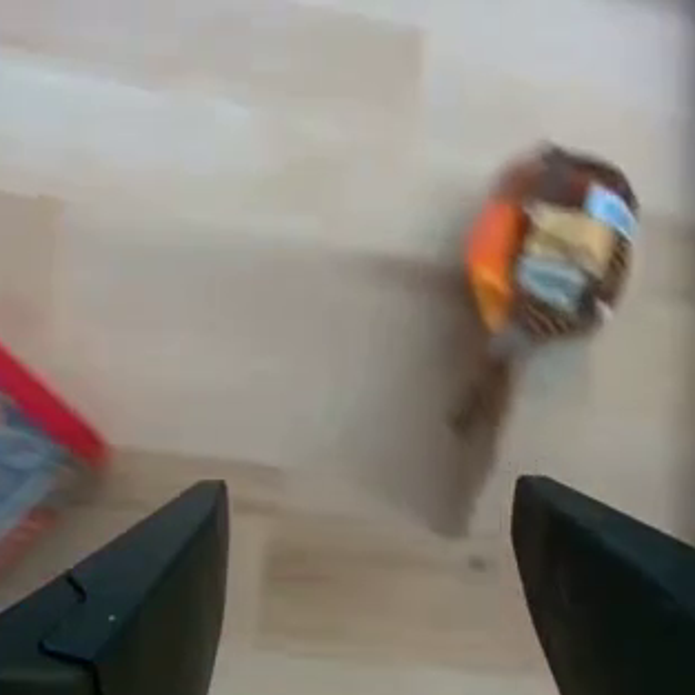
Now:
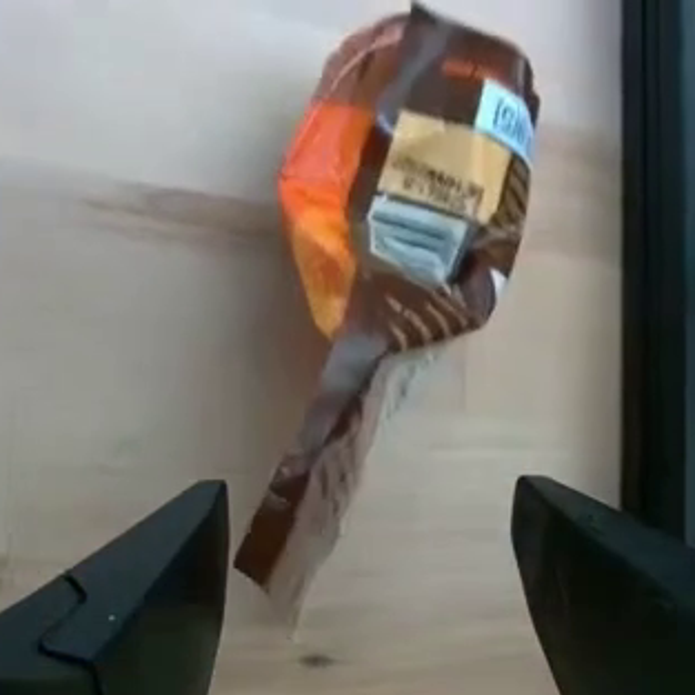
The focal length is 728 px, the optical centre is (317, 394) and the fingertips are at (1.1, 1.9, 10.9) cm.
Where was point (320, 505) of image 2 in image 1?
[474, 455]
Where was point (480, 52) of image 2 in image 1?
[592, 171]
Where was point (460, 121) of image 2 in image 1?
[581, 212]
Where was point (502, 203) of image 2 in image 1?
[610, 262]
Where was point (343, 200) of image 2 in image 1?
[504, 259]
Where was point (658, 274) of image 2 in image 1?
out of view
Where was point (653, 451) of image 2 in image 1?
out of view
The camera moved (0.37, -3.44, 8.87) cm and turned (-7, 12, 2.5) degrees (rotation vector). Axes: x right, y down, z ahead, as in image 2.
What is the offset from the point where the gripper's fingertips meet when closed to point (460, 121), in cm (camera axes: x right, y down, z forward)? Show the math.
Match in image 1: (581, 212)
Lens distortion: small
Corrected for the turn = (581, 212) rotated by (7, -12, -2.5) degrees = (415, 118)
Parallax in x = 415 - 460 = -45 px
Pixels from centre = 415 - 317 = 98 px
Depth = (focal length * move right - pixels from centre * move ahead) / parallax = (728 * 0.37 - 98 * 8.87) / (-45) = (269.36 - 869.26) / (-45) = -599.9 / (-45) = 13.3 cm
Right of the camera = (x - centre x) * depth / focal length = (460 - 317) * 13.3 / 728 = 2.6 cm
Down from the camera = (y - centre y) * depth / focal length = (121 - 394) * 13.3 / 728 = -5.0 cm
From the fingertips = (right, down, depth) - fingertips = (2.6, -5.0, 13.3) - (1.1, 1.9, 10.9) = (1.5, -6.9, 2.4) cm
Between the fingers? no
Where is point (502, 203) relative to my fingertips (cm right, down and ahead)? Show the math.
Match in image 1: (610, 262)
Lens distortion: small
Corrected for the turn = (610, 262) rotated by (7, -12, -2.5) degrees = (443, 169)
Parallax in x = 443 - 502 = -59 px
Pixels from centre = 443 - 317 = 126 px
Depth = (focal length * move right - pixels from centre * move ahead) / parallax = (728 * 0.37 - 126 * 8.87) / (-59) = (269.36 - 1117.62) / (-59) = -848.26 / (-59) = 14.4 cm
Right of the camera = (x - centre x) * depth / focal length = (502 - 317) * 14.4 / 728 = 3.7 cm
Down from the camera = (y - centre y) * depth / focal length = (203 - 394) * 14.4 / 728 = -3.8 cm
From the fingertips = (right, down, depth) - fingertips = (3.7, -3.8, 14.4) - (1.1, 1.9, 10.9) = (2.6, -5.7, 3.5) cm
Between the fingers? no
